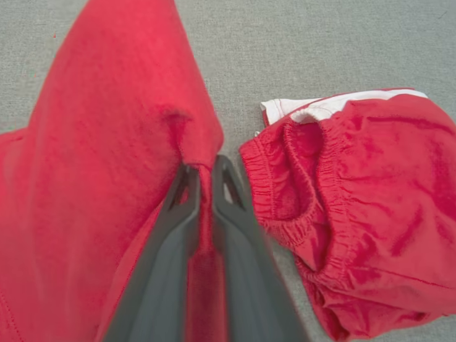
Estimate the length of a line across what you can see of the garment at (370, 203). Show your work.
Physical size ≈ 17.1 cm
Endpoints: (330, 97), (417, 325)
Size in the image = √((417 − 330)² + (325 − 97)²) = 244 px
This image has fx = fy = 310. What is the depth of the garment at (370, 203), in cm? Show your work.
Distance = focal length × physical size / size in the image = 310 × 17.1 / 244 = 21.7 cm
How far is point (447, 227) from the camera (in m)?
0.210
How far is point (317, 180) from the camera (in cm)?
21.0
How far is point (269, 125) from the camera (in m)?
0.233
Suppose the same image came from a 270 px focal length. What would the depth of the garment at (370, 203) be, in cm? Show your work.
Distance = focal length × physical size / size in the image = 270 × 17.1 / 244 = 18.9 cm
